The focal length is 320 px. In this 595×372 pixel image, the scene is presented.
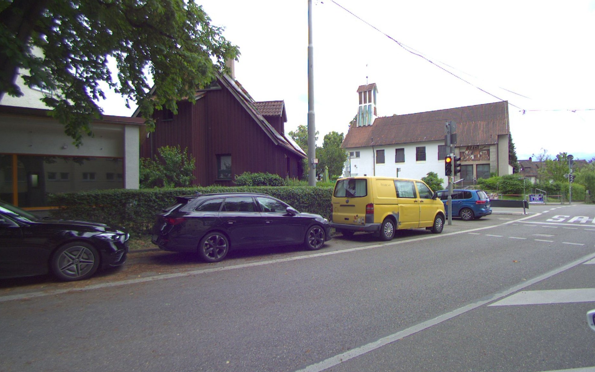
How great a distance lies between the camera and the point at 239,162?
55.3 feet

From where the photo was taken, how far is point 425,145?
49.8 metres

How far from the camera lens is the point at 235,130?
16.9 meters

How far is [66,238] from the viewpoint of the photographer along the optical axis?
17.5ft

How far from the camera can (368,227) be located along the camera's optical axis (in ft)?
30.6

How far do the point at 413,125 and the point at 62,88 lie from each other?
51.5 metres

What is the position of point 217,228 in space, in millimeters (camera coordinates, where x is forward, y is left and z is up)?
(6918, 1750, -895)

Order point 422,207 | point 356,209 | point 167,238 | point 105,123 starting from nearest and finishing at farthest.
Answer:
point 167,238
point 356,209
point 422,207
point 105,123

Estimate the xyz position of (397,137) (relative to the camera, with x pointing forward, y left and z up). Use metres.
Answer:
(51.85, -16.41, 7.70)

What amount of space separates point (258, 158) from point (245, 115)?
7.63 feet

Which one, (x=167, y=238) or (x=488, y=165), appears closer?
(x=167, y=238)

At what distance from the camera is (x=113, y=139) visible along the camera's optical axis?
1272 cm

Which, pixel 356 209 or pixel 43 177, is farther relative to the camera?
pixel 43 177

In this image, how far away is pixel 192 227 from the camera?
6514 mm

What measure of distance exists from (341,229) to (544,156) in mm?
77938

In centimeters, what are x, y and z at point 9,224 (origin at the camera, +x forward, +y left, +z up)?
(485, 444, -56)

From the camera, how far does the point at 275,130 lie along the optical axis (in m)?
19.6

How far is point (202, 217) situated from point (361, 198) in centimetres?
492

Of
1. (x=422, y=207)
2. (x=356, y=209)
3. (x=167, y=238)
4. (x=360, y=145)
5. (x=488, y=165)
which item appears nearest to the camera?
(x=167, y=238)

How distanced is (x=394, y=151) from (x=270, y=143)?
4023 cm

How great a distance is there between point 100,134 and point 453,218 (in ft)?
55.1

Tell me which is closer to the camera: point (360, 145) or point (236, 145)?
point (236, 145)

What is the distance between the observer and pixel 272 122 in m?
19.6
